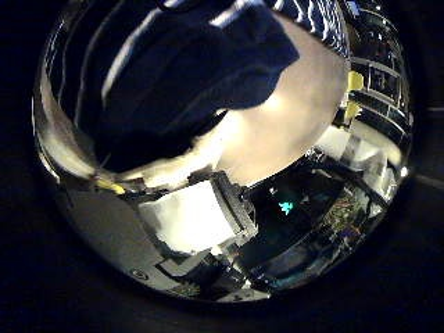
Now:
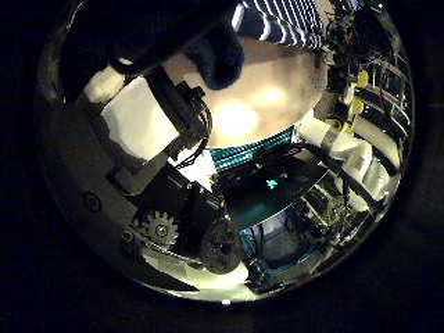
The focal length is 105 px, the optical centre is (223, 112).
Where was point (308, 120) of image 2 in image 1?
[326, 129]
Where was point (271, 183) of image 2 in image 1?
[285, 207]
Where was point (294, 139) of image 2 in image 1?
[309, 153]
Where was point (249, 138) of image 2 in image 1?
[276, 170]
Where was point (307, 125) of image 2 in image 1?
[325, 136]
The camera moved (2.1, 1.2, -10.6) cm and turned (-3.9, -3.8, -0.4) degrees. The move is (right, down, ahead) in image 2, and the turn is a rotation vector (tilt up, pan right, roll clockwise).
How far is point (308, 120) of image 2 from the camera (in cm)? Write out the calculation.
Same point in image 1: (326, 129)
Lens distortion: too large to triangulate
Depth ≈ 33.1 cm
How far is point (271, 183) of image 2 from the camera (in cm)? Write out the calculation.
Same point in image 1: (285, 207)
Lens distortion: too large to triangulate
Depth ≈ 30.6 cm
